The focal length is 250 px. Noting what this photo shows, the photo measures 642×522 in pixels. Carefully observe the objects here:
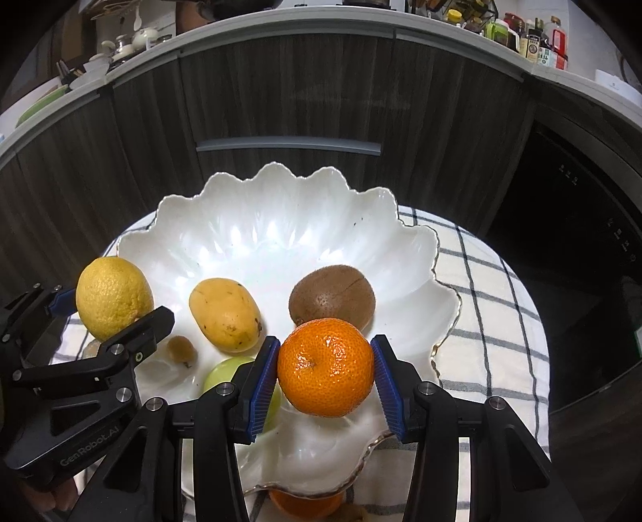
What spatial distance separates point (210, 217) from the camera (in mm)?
241

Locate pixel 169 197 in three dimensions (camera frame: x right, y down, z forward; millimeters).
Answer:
(-163, -83, 213)

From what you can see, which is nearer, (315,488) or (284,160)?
(315,488)

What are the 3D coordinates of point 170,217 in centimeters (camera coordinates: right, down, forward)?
(-16.1, -6.1, 21.6)

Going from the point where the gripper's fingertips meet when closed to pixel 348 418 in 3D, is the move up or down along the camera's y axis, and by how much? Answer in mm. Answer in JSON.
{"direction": "down", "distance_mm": 54}

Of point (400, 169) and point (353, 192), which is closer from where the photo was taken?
point (353, 192)

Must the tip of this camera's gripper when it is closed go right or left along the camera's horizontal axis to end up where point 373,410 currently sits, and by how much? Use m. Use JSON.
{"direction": "right", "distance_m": 0.029}

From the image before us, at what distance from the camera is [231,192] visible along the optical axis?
243mm

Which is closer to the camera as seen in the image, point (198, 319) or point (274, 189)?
point (198, 319)

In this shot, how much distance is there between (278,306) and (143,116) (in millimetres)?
894

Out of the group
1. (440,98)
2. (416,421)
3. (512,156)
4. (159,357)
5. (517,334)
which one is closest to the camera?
(416,421)

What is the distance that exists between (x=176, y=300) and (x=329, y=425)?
0.584 feet

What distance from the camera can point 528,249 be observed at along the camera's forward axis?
1.536ft

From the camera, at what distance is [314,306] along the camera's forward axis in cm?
16.1

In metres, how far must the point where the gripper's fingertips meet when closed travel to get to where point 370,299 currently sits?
0.057

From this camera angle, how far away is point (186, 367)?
0.551 feet

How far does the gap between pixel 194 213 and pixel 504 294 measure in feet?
1.163

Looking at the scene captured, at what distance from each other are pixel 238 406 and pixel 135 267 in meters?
0.111

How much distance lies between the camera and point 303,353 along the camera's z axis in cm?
10.4

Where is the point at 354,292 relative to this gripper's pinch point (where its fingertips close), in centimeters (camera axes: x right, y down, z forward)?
(1.9, -2.6, 3.5)

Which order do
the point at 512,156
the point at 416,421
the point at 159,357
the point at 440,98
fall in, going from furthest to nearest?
the point at 512,156 > the point at 440,98 > the point at 159,357 > the point at 416,421

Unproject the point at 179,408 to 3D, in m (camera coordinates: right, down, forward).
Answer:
(-0.051, 0.046, 0.066)

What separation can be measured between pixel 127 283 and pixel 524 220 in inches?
29.81

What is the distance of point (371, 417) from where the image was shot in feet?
0.420

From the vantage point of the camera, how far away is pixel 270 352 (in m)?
0.106

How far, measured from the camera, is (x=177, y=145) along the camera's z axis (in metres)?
0.648

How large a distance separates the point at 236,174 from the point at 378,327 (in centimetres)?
74.1
